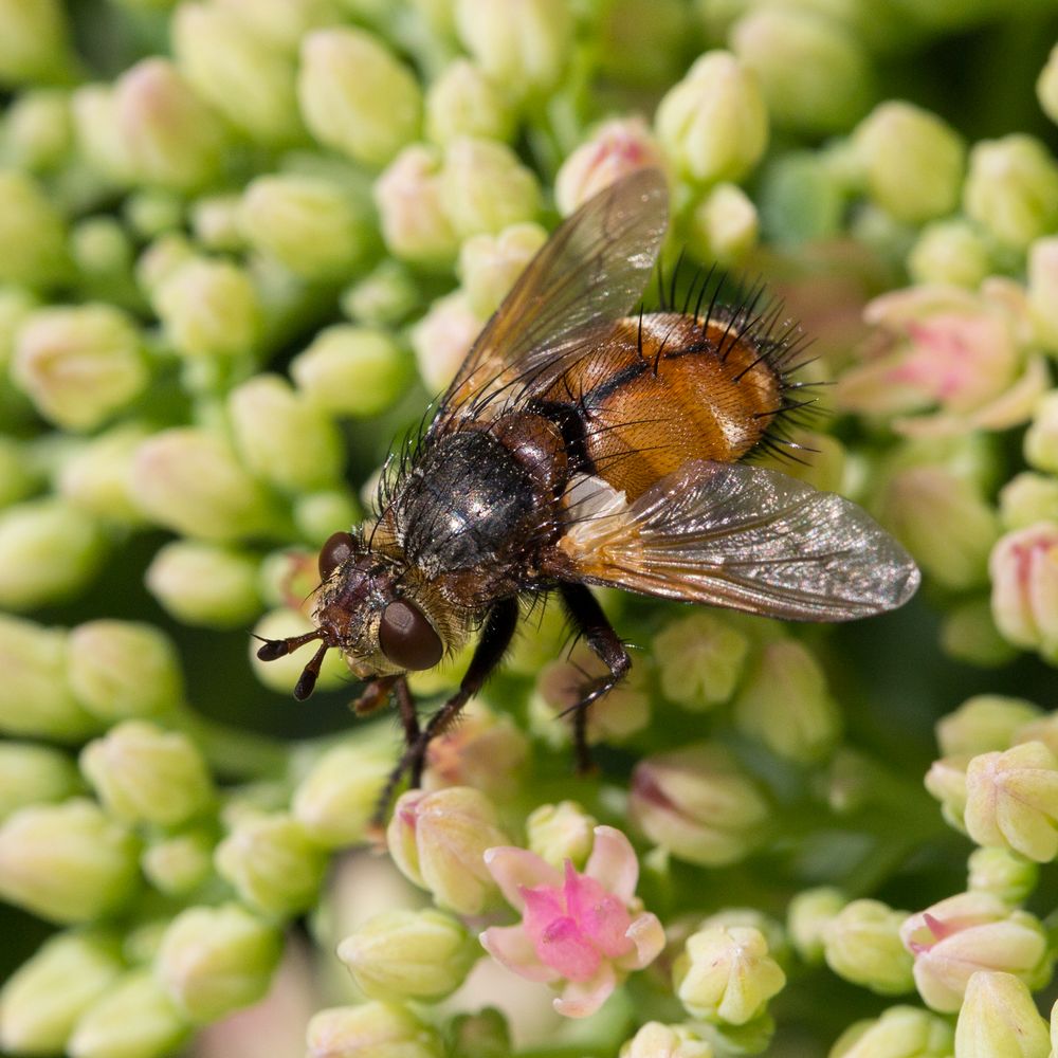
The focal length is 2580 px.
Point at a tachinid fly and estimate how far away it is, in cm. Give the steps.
Position in the image: (591, 481)
Edge pixels: (263, 656), (787, 360)
Span in pixels = √((787 − 263)² + (656 − 360)²) = 602 px
Actual span ≈ 1.2 cm
Depth = focal length × actual span / span in pixels = 2580 × 1.2 / 602 = 5.1 cm
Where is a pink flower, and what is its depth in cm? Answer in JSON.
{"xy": [575, 922], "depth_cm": 4.9}
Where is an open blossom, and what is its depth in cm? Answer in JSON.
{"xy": [947, 361], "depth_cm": 5.6}
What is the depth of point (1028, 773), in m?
0.048
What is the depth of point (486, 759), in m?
0.053
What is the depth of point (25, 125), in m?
0.066
